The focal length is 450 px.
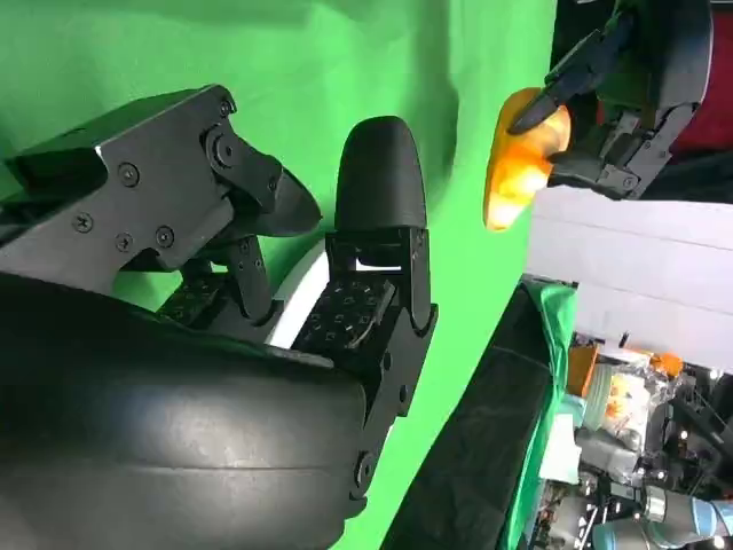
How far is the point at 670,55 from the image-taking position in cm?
27.6

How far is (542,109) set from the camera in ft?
1.071

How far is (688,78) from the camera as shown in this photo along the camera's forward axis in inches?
10.98
